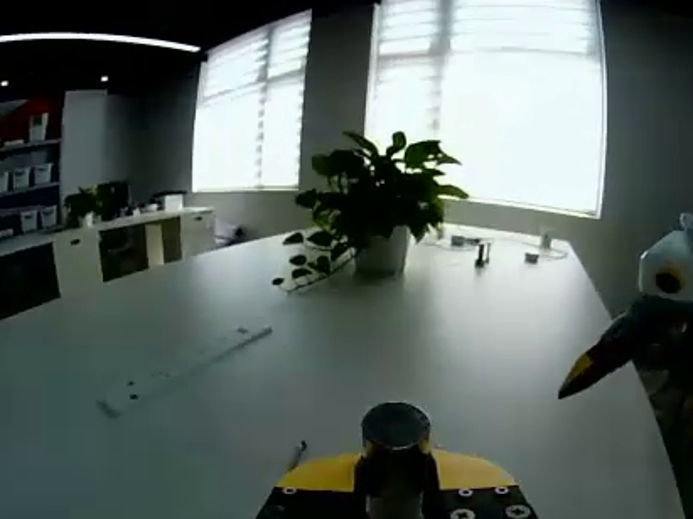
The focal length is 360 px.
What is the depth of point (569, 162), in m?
1.984
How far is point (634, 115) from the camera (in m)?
1.656
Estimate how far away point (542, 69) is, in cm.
185.4
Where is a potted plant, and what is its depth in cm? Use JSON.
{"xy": [383, 197], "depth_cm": 80.6}
